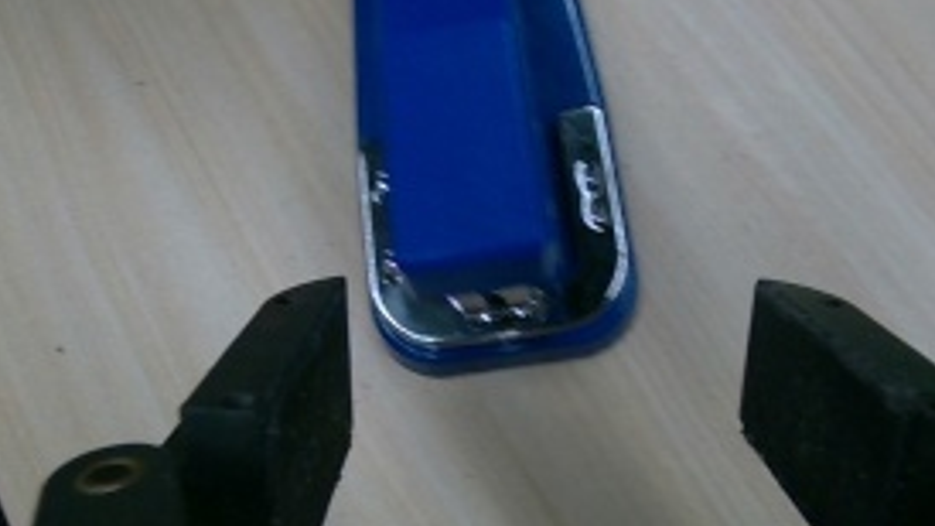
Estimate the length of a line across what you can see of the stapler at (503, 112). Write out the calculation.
Physical size ≈ 5.7 cm
Edges: (359, 130), (603, 100)
Size in pixels = √((603 − 359)² + (130 − 100)²) = 246 px
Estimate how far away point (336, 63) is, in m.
0.18
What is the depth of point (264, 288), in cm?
17.3
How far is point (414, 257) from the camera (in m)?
0.14
